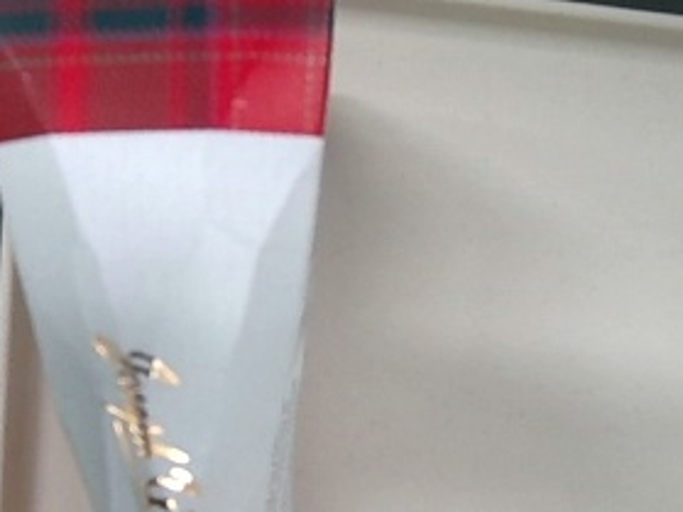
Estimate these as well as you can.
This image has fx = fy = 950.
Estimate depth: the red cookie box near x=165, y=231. 11.5 centimetres
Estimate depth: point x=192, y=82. 11.6 centimetres
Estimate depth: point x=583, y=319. 24.3 centimetres
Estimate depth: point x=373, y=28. 23.2 centimetres
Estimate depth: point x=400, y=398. 23.6 centimetres
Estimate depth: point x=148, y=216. 11.5 centimetres
